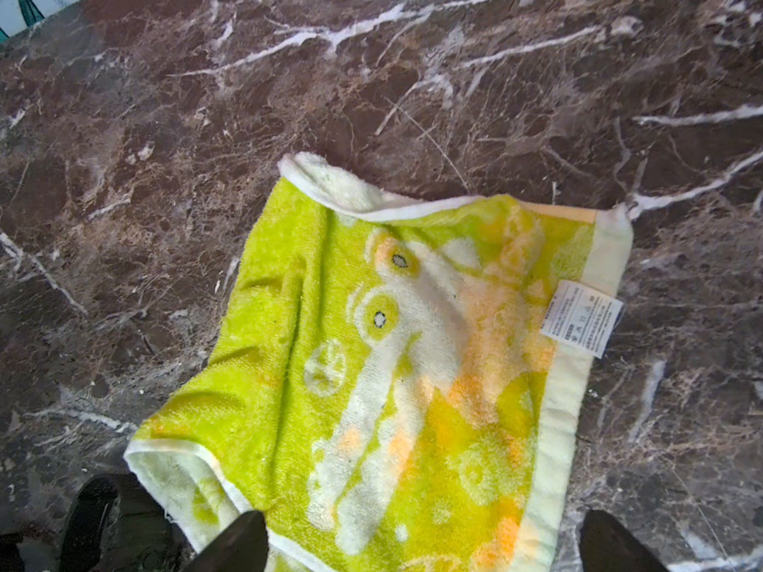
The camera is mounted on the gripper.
Operator: Answer true or false: in the wrist camera view, the gripper is to the left of the white care tag near <582, 312>.
Robot: true
Operator: If the goal is to get the white care tag near <582, 312> nearer the photo's vertical midline, should I tap its right or left side?
Robot: right
